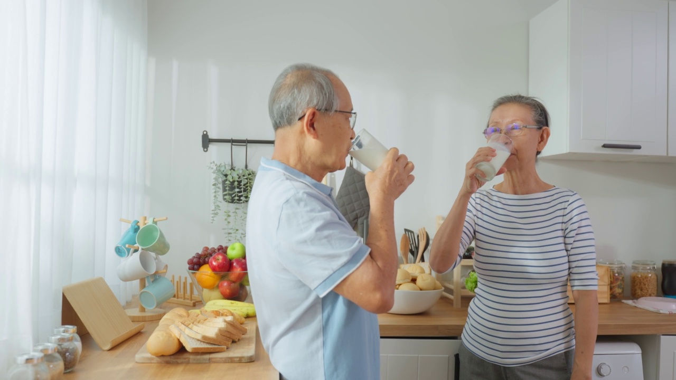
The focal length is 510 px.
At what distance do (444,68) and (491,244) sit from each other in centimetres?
137

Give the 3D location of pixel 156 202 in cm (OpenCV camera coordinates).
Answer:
(-87, 6, 247)

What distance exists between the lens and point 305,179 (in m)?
1.02

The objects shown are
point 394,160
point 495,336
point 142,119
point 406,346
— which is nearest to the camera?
point 394,160

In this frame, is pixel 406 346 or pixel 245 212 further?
pixel 245 212

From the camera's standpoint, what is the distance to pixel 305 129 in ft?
3.34

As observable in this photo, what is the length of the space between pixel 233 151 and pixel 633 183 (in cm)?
214

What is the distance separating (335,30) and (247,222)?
175cm

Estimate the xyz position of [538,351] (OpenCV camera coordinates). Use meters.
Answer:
(0.58, 0.46, 1.48)

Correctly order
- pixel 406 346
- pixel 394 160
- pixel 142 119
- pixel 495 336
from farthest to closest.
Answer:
pixel 142 119 > pixel 406 346 > pixel 495 336 > pixel 394 160

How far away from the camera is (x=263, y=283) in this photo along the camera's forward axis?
101 centimetres

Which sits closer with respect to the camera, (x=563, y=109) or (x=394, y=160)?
(x=394, y=160)

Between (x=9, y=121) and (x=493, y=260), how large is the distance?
1316 millimetres

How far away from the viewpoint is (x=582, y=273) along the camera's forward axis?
1.45 m

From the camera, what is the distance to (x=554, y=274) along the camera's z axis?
1.48 meters

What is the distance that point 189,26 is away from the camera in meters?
2.50

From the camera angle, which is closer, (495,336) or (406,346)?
(495,336)

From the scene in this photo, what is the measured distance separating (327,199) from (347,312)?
0.22 m

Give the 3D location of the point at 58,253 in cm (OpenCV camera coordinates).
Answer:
(-80, 18, 147)

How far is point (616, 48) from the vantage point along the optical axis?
2.44 meters

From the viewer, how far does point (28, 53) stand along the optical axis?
1286 mm

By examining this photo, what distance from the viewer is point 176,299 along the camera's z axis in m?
2.13

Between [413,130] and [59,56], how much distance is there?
5.47 feet
